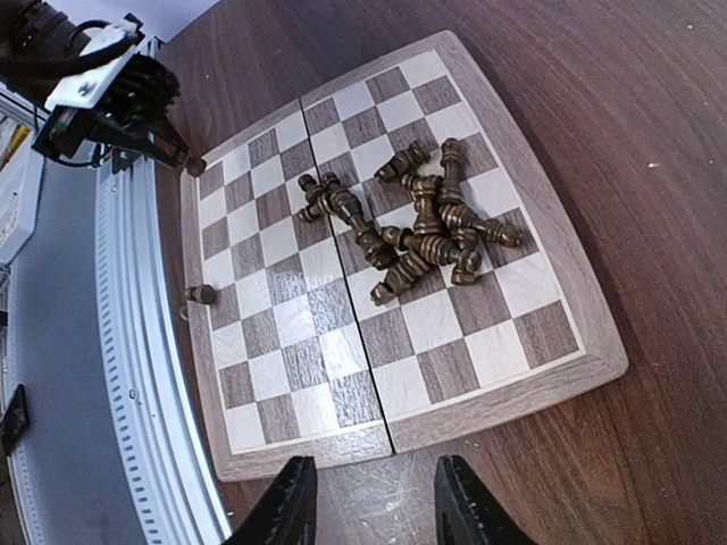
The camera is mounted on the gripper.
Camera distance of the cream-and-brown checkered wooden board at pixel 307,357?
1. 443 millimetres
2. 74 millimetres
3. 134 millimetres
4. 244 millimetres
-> 4.
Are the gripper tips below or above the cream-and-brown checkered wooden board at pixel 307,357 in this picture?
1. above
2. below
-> 2.
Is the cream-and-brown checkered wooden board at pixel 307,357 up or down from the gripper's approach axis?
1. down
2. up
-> 1.
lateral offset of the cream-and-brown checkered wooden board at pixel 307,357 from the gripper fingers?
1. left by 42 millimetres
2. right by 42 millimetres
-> 1.
